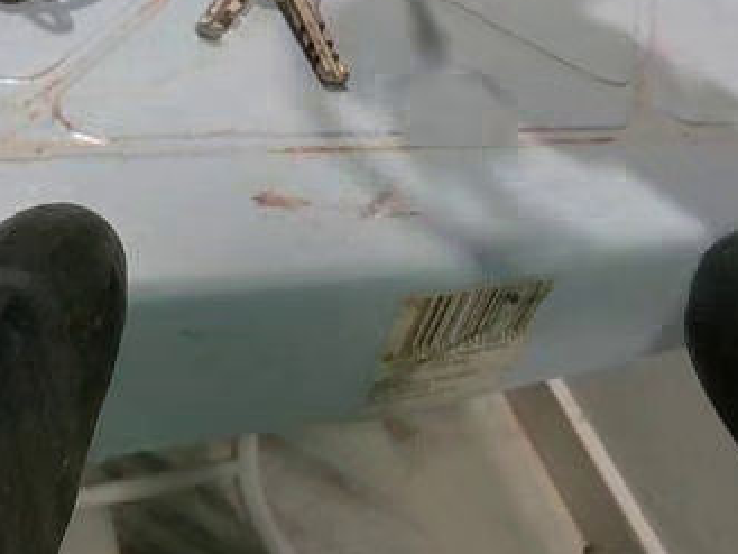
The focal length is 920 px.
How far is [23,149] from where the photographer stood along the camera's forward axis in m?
0.145

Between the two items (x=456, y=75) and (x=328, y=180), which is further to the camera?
(x=456, y=75)

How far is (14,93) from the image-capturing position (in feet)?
0.503

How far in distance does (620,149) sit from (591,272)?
1.45 inches

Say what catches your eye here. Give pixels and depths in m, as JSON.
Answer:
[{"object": "barcode sticker", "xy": [463, 324], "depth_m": 0.174}]

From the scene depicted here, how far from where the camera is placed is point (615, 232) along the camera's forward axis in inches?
7.02

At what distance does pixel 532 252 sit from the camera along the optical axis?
6.67 inches

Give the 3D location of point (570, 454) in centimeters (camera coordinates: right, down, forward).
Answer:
(21.5, 18.7, 99.7)

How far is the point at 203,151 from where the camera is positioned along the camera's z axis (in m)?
0.158

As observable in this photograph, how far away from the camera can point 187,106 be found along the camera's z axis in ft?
0.542

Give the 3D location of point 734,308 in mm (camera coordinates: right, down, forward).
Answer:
(38, 3, 96)

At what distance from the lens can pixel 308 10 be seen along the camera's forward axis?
0.197 meters

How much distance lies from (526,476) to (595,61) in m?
0.854

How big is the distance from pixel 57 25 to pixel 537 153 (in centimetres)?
10.0

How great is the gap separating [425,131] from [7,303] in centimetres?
12.1

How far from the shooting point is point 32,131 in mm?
149

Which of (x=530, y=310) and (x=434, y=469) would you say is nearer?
(x=530, y=310)

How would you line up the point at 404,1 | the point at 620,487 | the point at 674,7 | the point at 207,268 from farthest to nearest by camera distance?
1. the point at 620,487
2. the point at 674,7
3. the point at 404,1
4. the point at 207,268
